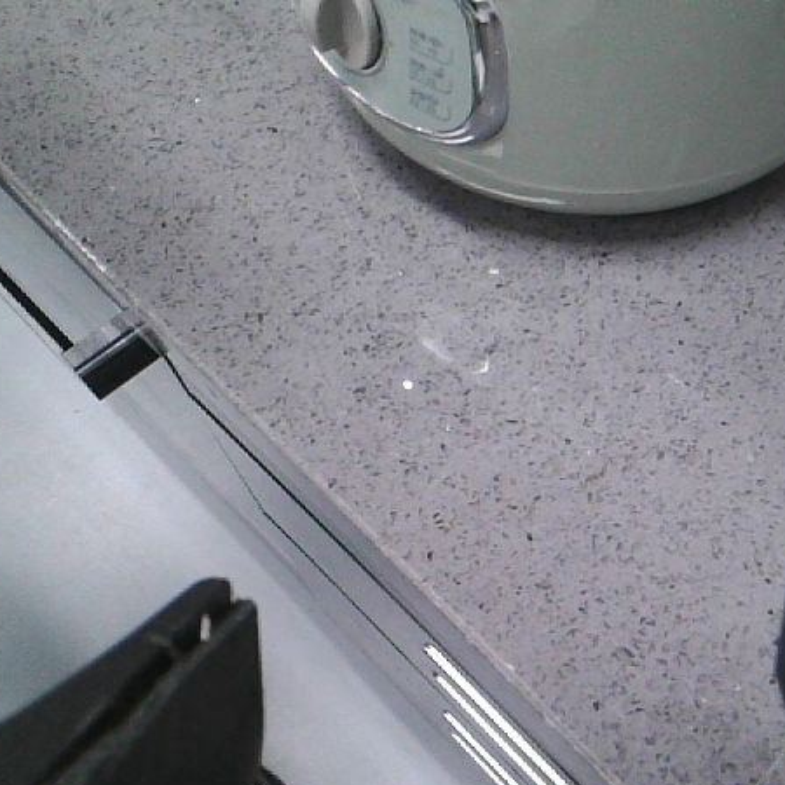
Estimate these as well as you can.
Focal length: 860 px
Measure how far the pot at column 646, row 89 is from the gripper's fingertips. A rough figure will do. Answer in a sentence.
Measured from the fingertips, the pot at column 646, row 89 is 221 millimeters away.
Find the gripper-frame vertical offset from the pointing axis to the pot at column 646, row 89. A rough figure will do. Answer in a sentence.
The TCP, moving up or down in the gripper frame to center on the pot at column 646, row 89, needs to go 66 millimeters up.
